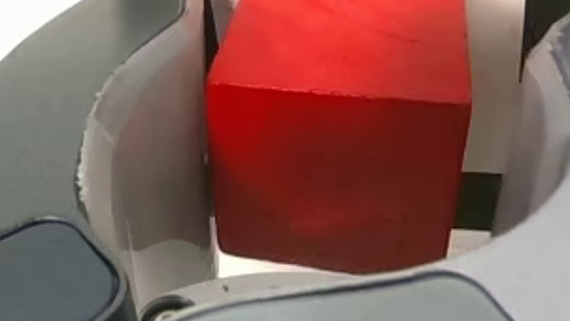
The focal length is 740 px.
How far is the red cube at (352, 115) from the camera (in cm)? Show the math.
Actual span ≈ 3.9 cm
Edges: (206, 94), (468, 133)
Span in pixels = sqrt((468 - 206)^2 + (133 - 94)^2) = 265 px
Distance = focal length * actual span / span in pixels = 740 * 3.9 / 265 = 10.9 cm
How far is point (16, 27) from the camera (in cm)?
17.2
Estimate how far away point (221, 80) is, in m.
0.115
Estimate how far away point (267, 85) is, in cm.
11.2
